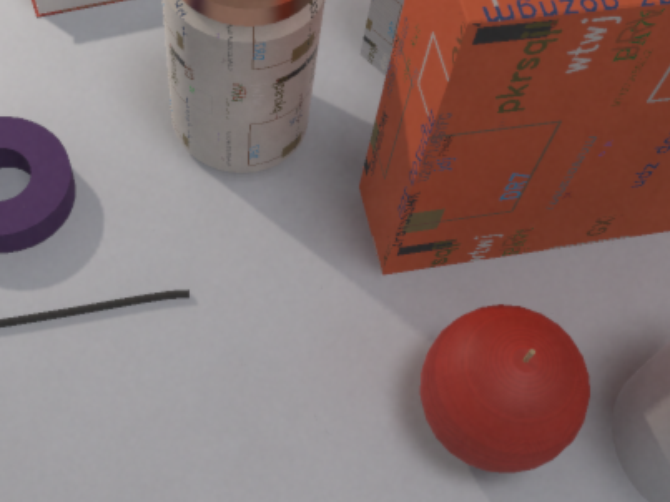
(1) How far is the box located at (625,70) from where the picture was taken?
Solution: I'd say 15.2 in.
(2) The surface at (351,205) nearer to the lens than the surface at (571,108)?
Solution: no
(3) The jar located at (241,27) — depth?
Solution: Its depth is about 16.9 in.
